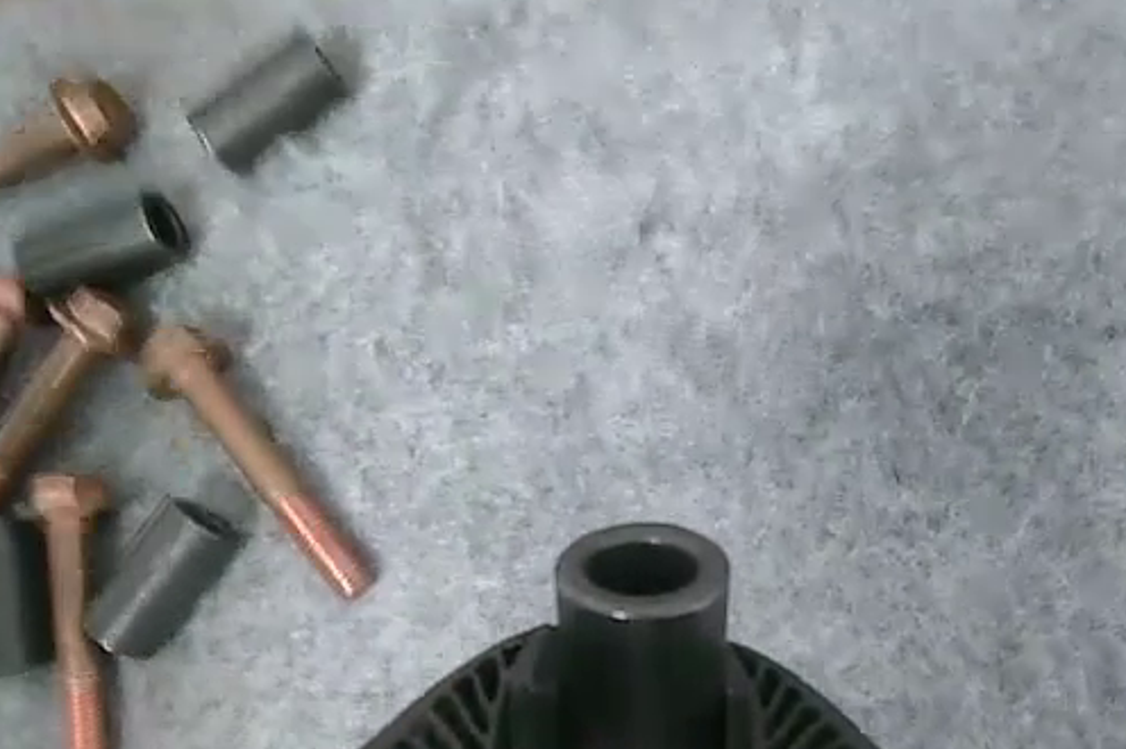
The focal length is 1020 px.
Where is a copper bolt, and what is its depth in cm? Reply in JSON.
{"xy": [182, 359], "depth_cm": 23.7}
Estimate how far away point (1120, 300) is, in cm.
23.3
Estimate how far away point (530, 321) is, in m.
0.245
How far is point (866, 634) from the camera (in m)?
0.230
